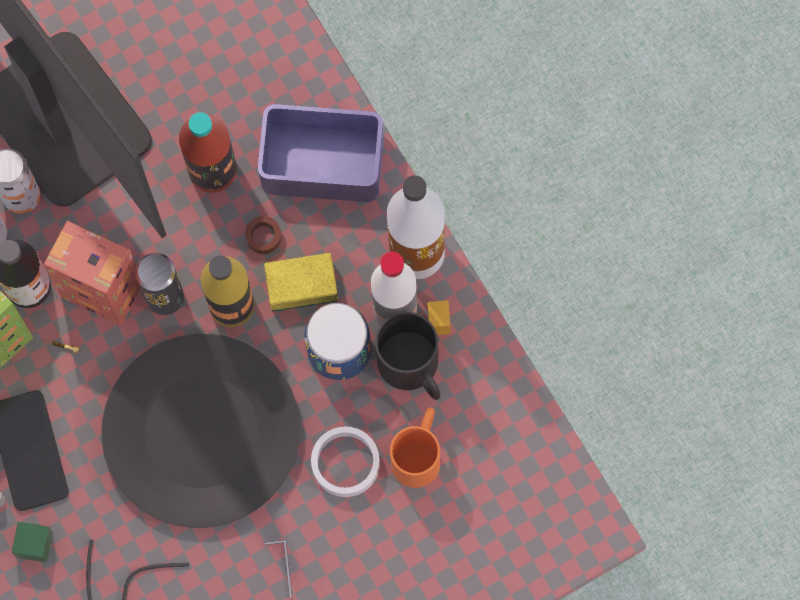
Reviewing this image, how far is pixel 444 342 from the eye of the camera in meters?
3.63

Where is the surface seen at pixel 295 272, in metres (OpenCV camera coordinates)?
(-0.143, -0.038, 3.620)

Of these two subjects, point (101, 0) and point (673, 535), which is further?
point (673, 535)

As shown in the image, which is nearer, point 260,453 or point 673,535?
point 260,453

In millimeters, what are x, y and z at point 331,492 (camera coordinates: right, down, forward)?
(-92, 259, 3567)

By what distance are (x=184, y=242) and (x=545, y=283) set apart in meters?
0.89

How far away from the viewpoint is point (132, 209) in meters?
3.69

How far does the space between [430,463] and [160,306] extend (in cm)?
42.4

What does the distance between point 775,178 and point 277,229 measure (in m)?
1.11

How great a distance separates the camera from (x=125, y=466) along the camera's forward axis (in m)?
3.58

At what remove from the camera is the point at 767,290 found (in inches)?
172.25

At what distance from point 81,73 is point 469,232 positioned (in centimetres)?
90.6

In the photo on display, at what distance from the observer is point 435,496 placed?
3574 millimetres

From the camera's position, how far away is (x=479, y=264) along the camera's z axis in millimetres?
4395

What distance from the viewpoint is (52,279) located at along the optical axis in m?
3.56

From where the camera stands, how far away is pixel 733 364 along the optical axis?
4343 millimetres
